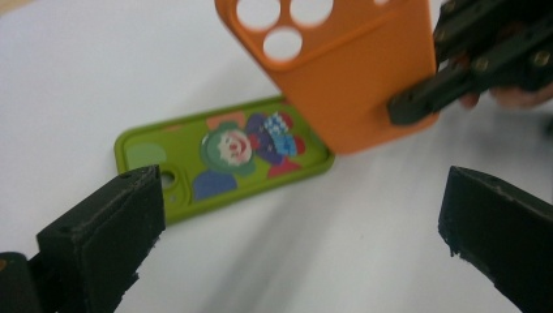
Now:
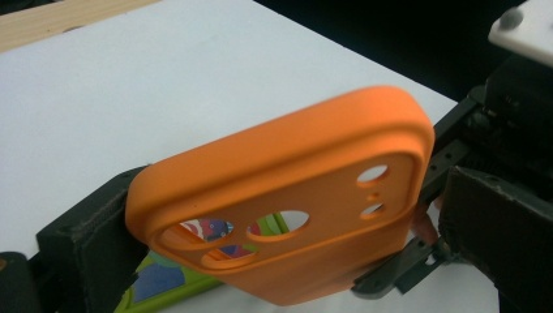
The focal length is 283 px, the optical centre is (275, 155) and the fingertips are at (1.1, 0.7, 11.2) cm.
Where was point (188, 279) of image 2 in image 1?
[240, 185]
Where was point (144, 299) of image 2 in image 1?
[204, 198]
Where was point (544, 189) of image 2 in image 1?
out of view
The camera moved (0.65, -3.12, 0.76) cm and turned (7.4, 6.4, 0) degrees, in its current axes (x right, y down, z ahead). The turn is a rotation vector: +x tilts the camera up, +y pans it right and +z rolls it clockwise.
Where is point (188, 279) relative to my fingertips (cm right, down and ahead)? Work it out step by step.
In image 1: (240, 185)
Lens distortion: small
With the camera's turn undone = (240, 185) rotated by (-7.4, -6.4, 0) degrees = (206, 224)
Disparity in y = 224 - 279 = -55 px
Pixels from centre = 224 - 155 = 69 px
Depth = (focal length × move down - pixels from centre × move ahead) / disparity = (283 × (-3.12) - 69 × 0.76) / (-55) = (-882.96 - 52.44) / (-55) = -935.4 / (-55) = 17.0 cm
Right of the camera = (x - centre x) × depth / focal length = (188 - 275) × 17.0 / 283 = -5.2 cm
Down from the camera = (y - centre y) × depth / focal length = (279 - 155) × 17.0 / 283 = 7.4 cm
From the fingertips = (right, down, depth) - fingertips = (-5.2, 7.4, 17.0) - (1.1, 0.7, 11.2) = (-6.3, 6.7, 5.8) cm
Is that point where the fingertips would close? no
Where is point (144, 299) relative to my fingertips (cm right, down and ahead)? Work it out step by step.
In image 1: (204, 198)
Lens distortion: small
With the camera's turn undone = (204, 198) rotated by (-7.4, -6.4, 0) degrees = (167, 239)
Disparity in y = 239 - 299 = -60 px
Pixels from centre = 239 - 155 = 84 px
Depth = (focal length × move down - pixels from centre × move ahead) / disparity = (283 × (-3.12) - 84 × 0.76) / (-60) = (-882.96 - 63.84) / (-60) = -946.8 / (-60) = 15.8 cm
Right of the camera = (x - centre x) × depth / focal length = (144 - 275) × 15.8 / 283 = -7.3 cm
Down from the camera = (y - centre y) × depth / focal length = (299 - 155) × 15.8 / 283 = 8.0 cm
From the fingertips = (right, down, depth) - fingertips = (-7.3, 8.0, 15.8) - (1.1, 0.7, 11.2) = (-8.4, 7.3, 4.6) cm
Is that point where the fingertips would close? no
